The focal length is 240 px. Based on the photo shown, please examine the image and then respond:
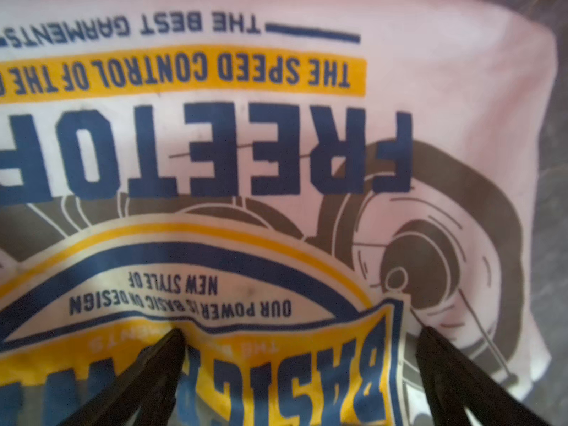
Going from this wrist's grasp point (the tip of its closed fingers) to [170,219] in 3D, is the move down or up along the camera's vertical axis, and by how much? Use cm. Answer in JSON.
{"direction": "up", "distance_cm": 4.6}

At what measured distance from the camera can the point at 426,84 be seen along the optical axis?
0.282 ft

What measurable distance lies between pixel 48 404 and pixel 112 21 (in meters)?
0.13

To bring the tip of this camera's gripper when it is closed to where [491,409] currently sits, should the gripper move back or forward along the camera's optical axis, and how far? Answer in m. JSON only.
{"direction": "back", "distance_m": 0.037}

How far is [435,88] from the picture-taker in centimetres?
8.6

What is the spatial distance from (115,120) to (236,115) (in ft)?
0.14

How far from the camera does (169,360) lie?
0.09m

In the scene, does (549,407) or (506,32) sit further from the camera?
(549,407)

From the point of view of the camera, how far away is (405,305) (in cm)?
10.4

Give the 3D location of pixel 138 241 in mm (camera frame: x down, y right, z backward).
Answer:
(10, -55, -95)

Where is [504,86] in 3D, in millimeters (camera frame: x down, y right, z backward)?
(-47, 88, -89)

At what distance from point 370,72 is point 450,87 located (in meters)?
0.03

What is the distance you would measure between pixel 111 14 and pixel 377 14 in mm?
88

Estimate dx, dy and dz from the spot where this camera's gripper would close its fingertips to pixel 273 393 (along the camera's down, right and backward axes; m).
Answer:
(0.021, -0.009, -0.005)

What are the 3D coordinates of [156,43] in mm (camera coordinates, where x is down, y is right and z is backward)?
(-53, -42, -81)

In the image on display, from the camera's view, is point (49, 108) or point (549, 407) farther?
point (549, 407)

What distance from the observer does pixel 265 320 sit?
9.9 cm

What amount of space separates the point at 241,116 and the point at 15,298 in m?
0.11

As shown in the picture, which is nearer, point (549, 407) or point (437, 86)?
point (437, 86)

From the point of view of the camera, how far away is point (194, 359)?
3.96 inches

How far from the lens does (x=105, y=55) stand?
8.1 centimetres

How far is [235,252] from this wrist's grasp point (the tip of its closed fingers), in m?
0.04

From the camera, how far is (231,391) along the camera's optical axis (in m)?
0.10

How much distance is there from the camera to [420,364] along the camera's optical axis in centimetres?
9.3
